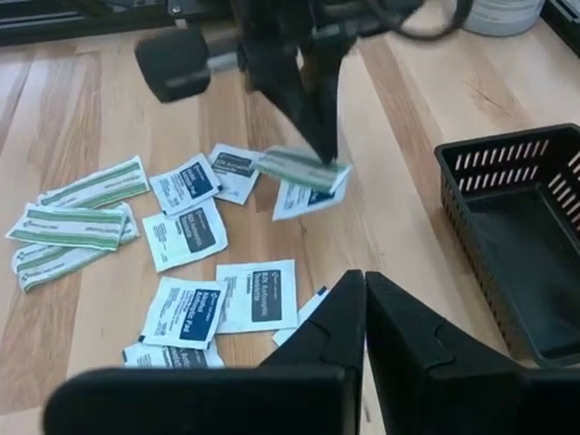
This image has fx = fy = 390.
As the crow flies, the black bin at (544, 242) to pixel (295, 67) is 0.220 m.
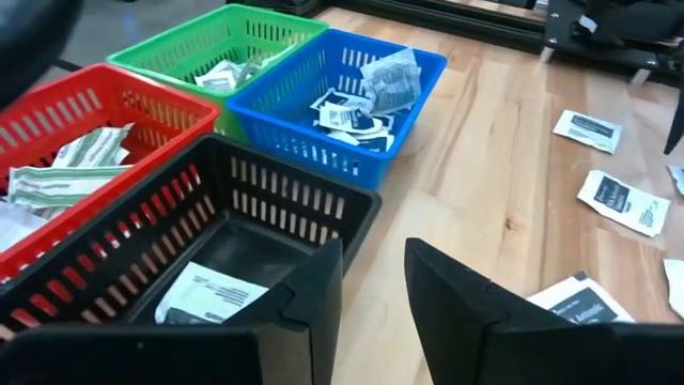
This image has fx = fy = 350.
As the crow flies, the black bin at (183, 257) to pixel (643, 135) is 0.414 m.
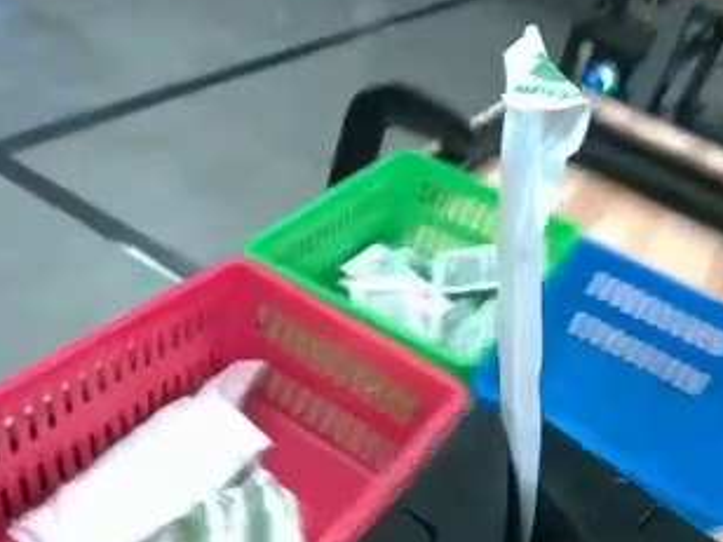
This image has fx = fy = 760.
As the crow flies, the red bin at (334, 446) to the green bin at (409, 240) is 0.162 m.
